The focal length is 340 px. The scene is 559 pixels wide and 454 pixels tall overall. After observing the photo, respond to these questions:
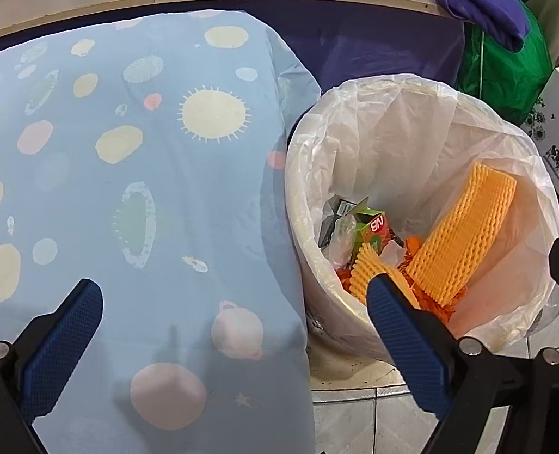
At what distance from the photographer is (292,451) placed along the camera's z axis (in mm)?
184

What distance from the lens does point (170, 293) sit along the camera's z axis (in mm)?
220

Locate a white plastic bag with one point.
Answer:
[520,154]

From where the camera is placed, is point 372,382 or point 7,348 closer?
point 7,348

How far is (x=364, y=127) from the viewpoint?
1.016 ft

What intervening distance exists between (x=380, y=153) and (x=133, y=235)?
0.27 meters

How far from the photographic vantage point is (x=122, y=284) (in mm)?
218

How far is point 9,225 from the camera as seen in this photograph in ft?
0.74

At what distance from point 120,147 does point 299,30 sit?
407mm

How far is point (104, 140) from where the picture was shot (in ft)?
0.89

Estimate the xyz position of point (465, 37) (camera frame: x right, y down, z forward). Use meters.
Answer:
(0.392, -0.356, 0.518)

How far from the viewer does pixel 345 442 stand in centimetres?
78.1

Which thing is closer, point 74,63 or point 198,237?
point 198,237

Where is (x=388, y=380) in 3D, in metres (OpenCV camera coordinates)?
(0.155, 0.213, 0.410)

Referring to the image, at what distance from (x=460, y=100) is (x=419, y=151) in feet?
0.26

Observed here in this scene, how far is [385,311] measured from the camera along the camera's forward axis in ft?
0.34

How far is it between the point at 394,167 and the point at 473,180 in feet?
0.34

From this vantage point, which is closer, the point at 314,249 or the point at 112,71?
the point at 314,249
